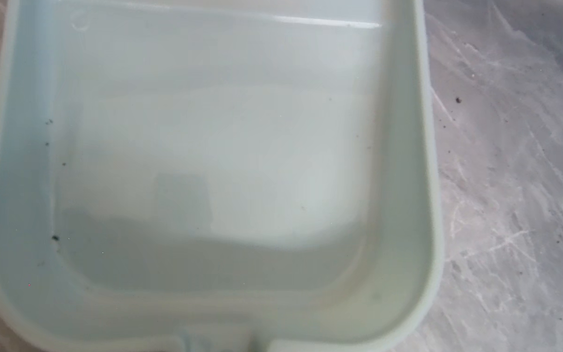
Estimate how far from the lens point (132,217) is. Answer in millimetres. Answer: About 100 mm
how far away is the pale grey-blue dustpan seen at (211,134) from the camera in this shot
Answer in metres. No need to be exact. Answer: About 0.12 m
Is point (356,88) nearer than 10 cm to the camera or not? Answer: No
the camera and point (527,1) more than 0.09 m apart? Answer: Yes
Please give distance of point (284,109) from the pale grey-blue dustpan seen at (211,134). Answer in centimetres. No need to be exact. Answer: About 3 cm
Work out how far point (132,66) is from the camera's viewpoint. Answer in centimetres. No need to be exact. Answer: About 11 cm
